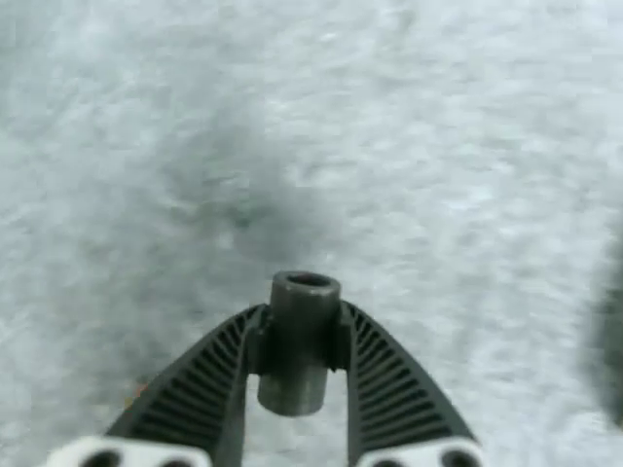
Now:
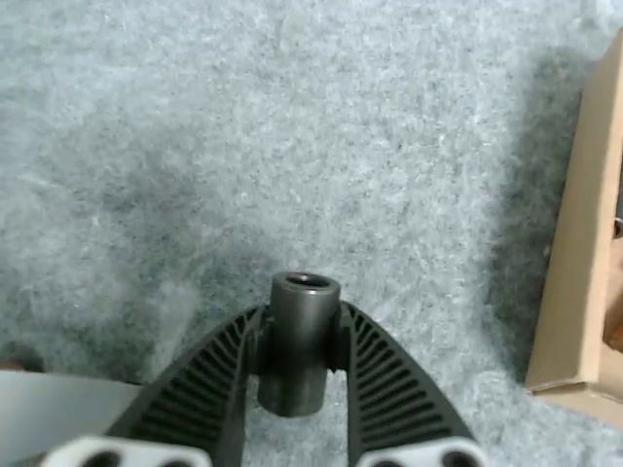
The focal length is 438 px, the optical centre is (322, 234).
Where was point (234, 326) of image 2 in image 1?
on the gripper
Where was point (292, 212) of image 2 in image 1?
[409, 236]
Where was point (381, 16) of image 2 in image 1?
[515, 15]
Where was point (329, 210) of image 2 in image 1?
[445, 237]
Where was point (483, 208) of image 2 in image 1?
[605, 248]
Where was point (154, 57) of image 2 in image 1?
[274, 56]
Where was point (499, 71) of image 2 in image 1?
out of view
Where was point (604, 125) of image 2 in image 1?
out of view
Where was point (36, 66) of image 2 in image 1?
[161, 60]
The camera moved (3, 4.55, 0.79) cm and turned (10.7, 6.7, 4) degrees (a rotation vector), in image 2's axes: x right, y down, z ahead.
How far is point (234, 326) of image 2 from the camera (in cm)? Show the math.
In image 1: it moves with the camera, so can't triangulate
Depth by eye: about 11.4 cm
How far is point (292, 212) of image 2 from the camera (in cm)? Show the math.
In image 1: (409, 236)
Lens distortion: small
Corrected for the turn = (409, 236) rotated by (-10.7, -6.7, -4) degrees = (360, 314)
Parallax in y = 314 - 212 = 102 px
Pixels from centre = 314 - 234 = 80 px
Depth = (focal length * move down - pixels from centre * move ahead) / parallax = (438 * 4.55 - 80 * 0.79) / 102 = (1992.9 - 63.2) / 102 = 1929.7 / 102 = 18.9 cm
